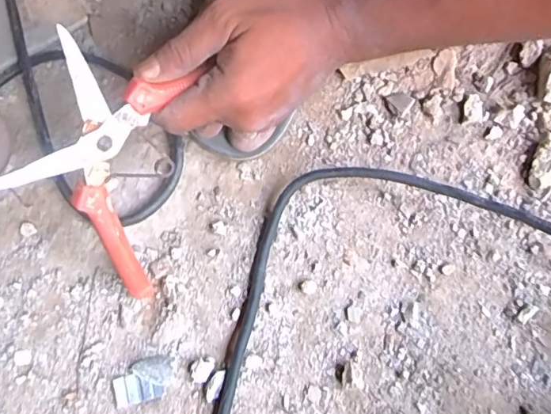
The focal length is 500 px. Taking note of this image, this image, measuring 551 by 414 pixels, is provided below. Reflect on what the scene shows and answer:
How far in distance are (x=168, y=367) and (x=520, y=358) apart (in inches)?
9.00

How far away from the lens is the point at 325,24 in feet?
0.937

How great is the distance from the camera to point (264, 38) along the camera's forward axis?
0.274 meters

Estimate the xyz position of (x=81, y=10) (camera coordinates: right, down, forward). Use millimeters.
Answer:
(-163, -165, 416)

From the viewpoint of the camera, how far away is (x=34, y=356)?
33.6 cm

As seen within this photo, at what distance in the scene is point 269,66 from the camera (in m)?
0.278

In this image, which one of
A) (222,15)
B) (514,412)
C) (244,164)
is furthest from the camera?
(244,164)

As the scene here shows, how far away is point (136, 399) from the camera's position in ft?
1.071

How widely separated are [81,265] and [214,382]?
0.411 feet

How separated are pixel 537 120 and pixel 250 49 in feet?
0.784

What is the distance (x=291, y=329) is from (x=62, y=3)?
12.84 inches

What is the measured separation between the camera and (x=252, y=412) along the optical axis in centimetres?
32.3

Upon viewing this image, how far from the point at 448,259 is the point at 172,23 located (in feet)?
0.924

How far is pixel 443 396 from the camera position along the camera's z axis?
0.322 metres

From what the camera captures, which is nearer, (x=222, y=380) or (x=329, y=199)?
(x=222, y=380)

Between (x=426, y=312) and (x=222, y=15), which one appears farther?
(x=426, y=312)

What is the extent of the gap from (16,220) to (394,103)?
29.9cm

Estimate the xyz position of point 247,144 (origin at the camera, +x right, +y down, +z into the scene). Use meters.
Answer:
(-0.020, -0.044, 0.350)

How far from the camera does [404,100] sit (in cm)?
39.1

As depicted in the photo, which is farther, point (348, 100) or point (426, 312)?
point (348, 100)

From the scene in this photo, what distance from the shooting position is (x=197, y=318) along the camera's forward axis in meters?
0.342

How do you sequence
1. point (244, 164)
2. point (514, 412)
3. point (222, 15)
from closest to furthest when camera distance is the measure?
point (222, 15) → point (514, 412) → point (244, 164)

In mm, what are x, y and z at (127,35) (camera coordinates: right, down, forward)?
(-122, -142, 410)
